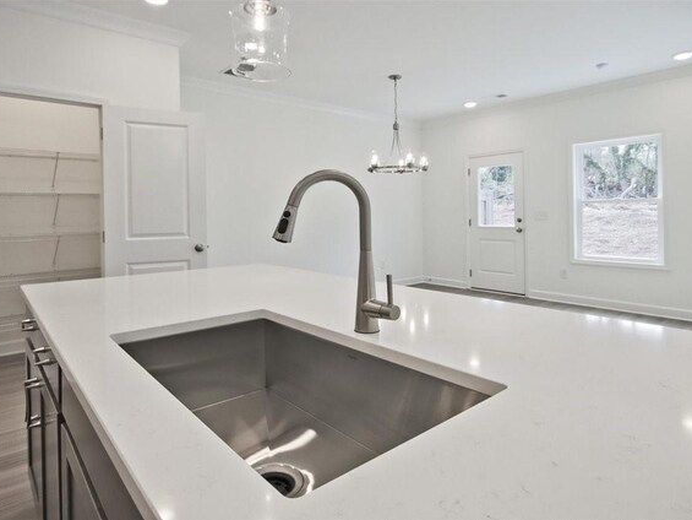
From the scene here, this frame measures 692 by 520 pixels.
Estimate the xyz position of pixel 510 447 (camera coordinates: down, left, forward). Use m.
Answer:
(0.24, -0.21, 0.58)

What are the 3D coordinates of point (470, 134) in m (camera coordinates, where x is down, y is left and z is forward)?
(-1.89, -1.88, 6.93)

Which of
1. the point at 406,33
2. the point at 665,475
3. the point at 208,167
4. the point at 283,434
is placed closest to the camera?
the point at 665,475

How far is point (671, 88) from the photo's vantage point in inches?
198

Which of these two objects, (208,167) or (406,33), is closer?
(406,33)

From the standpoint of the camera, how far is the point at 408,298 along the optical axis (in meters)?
1.58

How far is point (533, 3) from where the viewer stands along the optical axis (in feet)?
11.1

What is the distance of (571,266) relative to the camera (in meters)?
5.93

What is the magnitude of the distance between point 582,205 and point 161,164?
499 cm

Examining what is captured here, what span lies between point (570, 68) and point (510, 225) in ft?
7.61

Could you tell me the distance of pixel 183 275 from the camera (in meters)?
2.14

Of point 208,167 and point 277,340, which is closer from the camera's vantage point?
point 277,340

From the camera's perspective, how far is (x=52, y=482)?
48.8 inches

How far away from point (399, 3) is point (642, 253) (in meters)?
4.10

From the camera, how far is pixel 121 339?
3.73 ft

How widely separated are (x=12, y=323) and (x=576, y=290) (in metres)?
6.26

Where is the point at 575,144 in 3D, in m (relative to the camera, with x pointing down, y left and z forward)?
(-1.45, -2.86, 5.78)

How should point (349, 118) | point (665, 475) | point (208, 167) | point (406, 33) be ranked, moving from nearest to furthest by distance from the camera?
point (665, 475) → point (406, 33) → point (208, 167) → point (349, 118)

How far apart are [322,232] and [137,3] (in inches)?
140

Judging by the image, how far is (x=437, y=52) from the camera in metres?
4.34

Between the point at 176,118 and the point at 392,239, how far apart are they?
4265mm

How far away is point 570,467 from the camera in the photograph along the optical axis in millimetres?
533

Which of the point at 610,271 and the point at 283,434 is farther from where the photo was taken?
the point at 610,271
